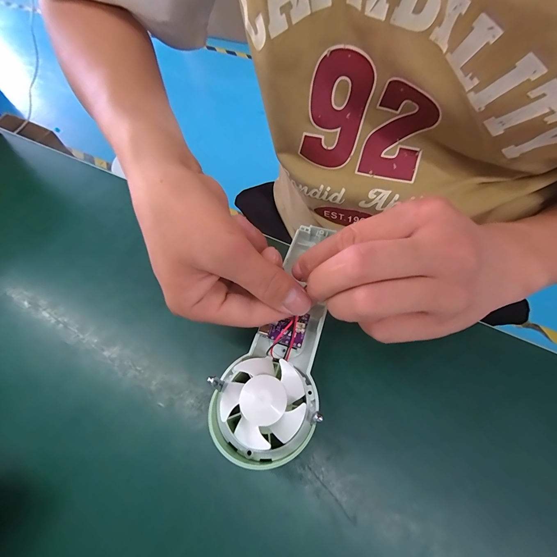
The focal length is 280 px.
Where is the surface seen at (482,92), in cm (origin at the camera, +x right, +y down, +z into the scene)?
(12.4, -11.3, 17.1)

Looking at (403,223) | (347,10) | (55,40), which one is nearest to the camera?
(403,223)

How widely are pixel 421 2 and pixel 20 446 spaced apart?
1.240ft

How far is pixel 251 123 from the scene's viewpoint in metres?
0.53

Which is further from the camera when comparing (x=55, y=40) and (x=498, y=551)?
(x=55, y=40)

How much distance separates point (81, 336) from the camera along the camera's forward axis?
0.23 m

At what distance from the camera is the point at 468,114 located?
190 millimetres

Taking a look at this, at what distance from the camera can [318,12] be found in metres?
0.18

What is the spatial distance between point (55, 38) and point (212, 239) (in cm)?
21.0

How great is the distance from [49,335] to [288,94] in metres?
0.27

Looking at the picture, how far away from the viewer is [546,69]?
0.473 feet

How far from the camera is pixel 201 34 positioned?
0.27m

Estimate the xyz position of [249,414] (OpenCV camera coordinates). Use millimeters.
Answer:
(-16, 73, 152)

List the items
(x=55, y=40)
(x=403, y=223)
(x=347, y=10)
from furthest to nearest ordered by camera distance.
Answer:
(x=55, y=40) → (x=347, y=10) → (x=403, y=223)

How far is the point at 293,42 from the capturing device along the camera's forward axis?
18.9 cm

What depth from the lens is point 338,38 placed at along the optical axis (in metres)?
0.19

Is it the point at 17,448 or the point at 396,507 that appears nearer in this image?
the point at 396,507

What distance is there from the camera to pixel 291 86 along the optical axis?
207 millimetres

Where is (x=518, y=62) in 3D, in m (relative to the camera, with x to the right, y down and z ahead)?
(0.126, -0.113, 0.148)

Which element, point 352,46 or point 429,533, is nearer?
point 429,533

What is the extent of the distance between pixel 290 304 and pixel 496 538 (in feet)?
0.58

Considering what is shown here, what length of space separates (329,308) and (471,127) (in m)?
0.17

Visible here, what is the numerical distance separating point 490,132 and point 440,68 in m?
0.05
